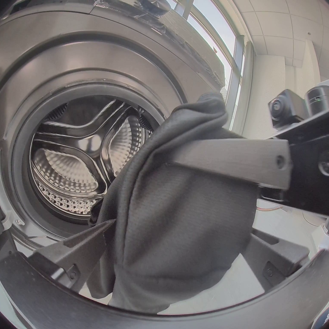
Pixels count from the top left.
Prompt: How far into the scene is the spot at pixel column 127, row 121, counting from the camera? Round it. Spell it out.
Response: eighteen inches

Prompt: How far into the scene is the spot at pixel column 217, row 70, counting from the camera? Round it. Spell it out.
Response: nine inches

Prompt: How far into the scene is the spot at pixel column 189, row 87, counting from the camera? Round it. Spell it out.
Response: eight inches

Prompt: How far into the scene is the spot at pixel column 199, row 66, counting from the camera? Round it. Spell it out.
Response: eight inches

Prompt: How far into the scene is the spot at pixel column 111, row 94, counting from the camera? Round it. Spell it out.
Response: five inches

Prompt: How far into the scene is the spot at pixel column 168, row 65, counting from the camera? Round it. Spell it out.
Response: six inches

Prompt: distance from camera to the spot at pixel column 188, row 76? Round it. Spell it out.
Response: seven inches

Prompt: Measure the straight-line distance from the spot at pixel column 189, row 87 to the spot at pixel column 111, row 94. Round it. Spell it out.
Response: six inches

